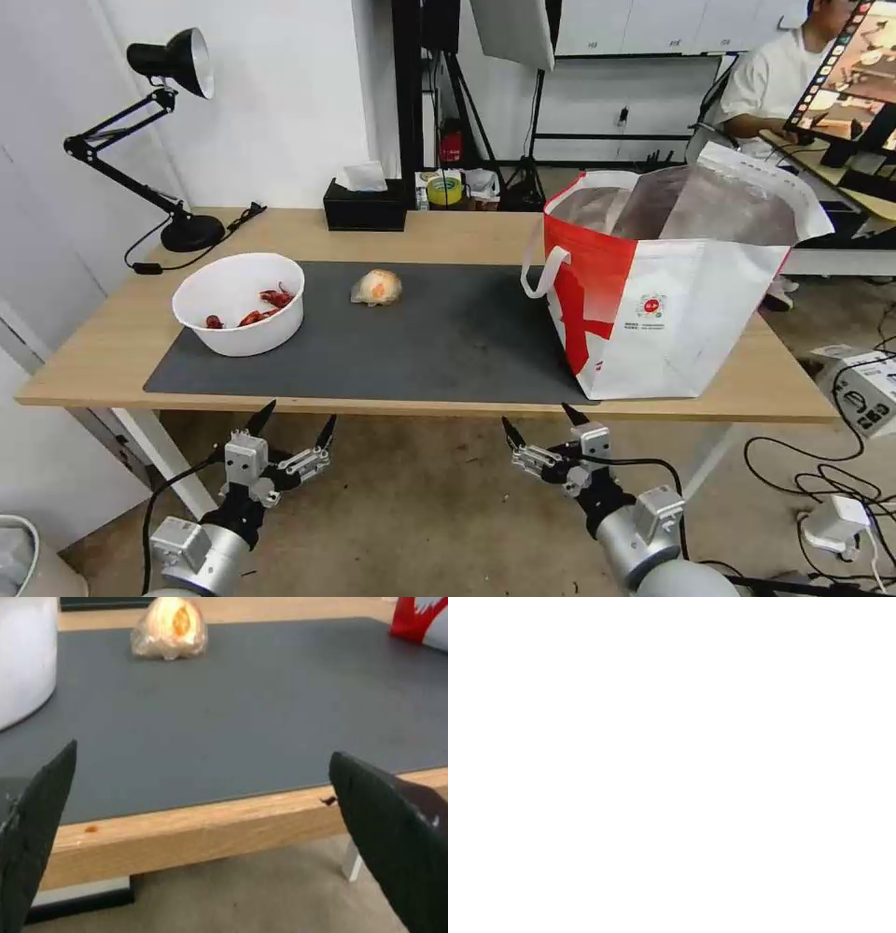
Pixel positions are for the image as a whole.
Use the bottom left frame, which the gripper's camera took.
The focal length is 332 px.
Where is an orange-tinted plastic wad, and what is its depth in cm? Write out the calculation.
Pixel: (170, 626)
Endpoints: (139, 621), (206, 631)
Span in pixels = √((206 − 139)² + (631 − 621)²) = 68 px
Physical span ≈ 9.1 cm
Distance = focal length × physical span / span in pixels = 332 × 9.1 / 68 = 44.4 cm
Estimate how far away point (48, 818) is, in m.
0.109
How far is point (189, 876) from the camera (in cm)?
125.6
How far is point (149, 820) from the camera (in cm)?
22.3
